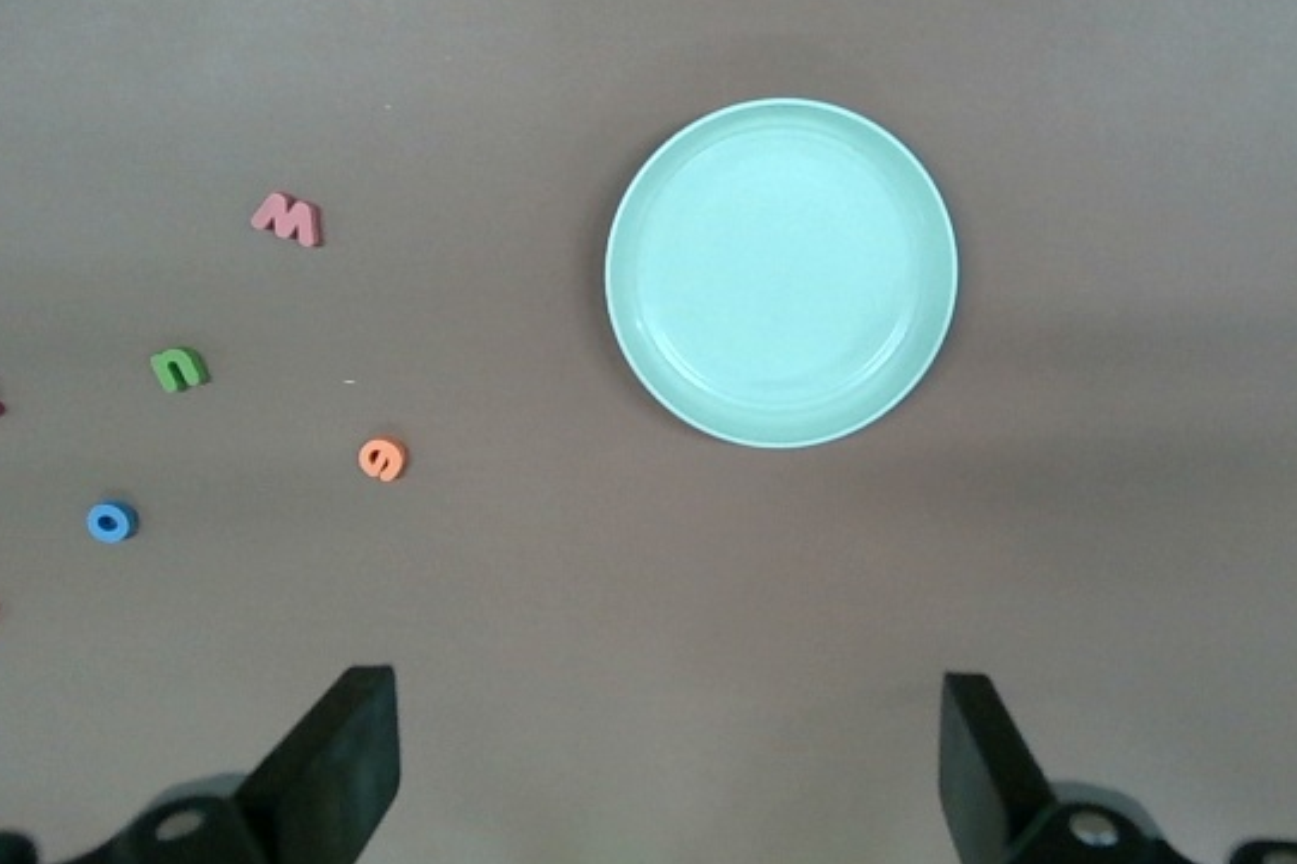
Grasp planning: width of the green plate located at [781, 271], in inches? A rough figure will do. About 8 inches.
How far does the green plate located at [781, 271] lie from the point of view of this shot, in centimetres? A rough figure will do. About 54 centimetres.
